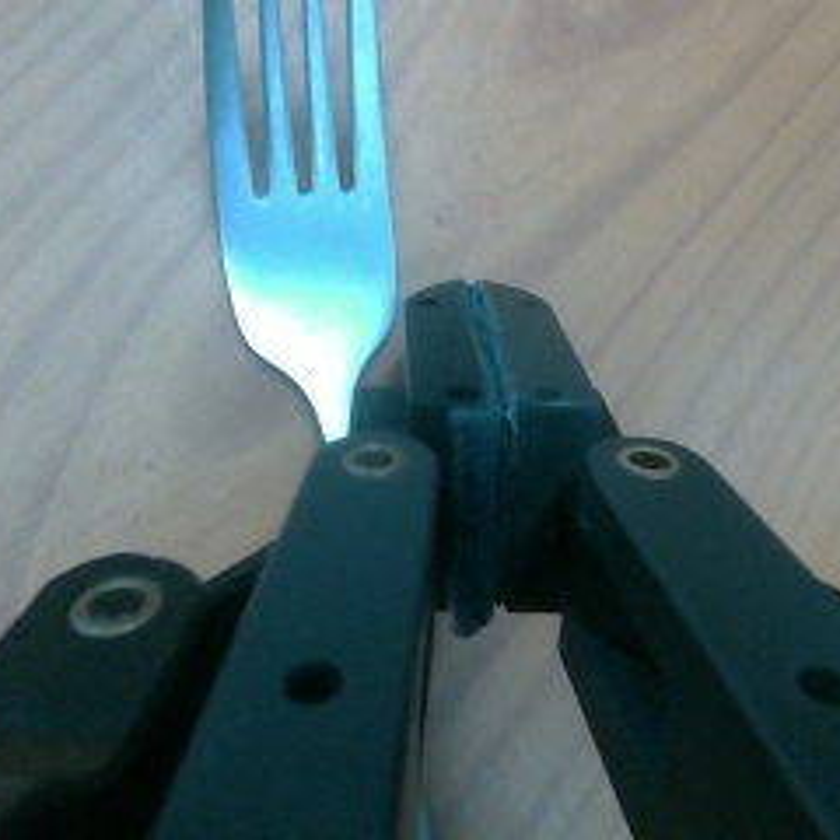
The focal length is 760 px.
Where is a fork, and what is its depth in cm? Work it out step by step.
Location: (302, 225)
Edge pixels: (217, 224), (391, 210)
Apparent size = √((391 - 217)² + (224 - 210)²) = 175 px
Real size ≈ 2.4 cm
Depth = focal length × real size / apparent size = 760 × 2.4 / 175 = 10.4 cm
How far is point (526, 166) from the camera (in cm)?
11.4
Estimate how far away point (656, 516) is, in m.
0.07
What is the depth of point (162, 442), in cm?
10.0
